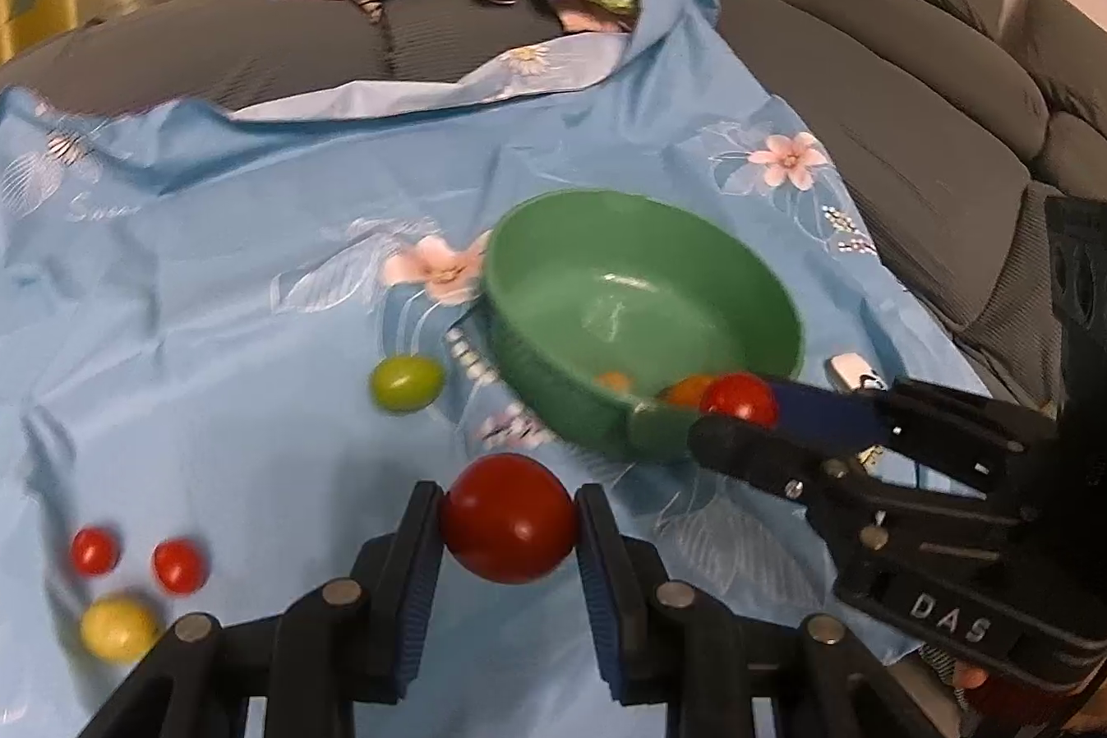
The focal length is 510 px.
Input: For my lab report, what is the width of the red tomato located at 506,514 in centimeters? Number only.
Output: 3.0
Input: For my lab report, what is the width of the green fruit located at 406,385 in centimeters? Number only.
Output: 4.2
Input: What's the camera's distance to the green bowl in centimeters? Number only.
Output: 38.0
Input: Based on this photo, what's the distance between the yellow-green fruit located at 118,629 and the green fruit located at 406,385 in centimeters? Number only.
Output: 20.5
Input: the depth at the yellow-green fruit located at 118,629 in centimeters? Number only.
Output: 15.1
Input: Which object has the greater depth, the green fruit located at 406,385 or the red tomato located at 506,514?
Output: green fruit
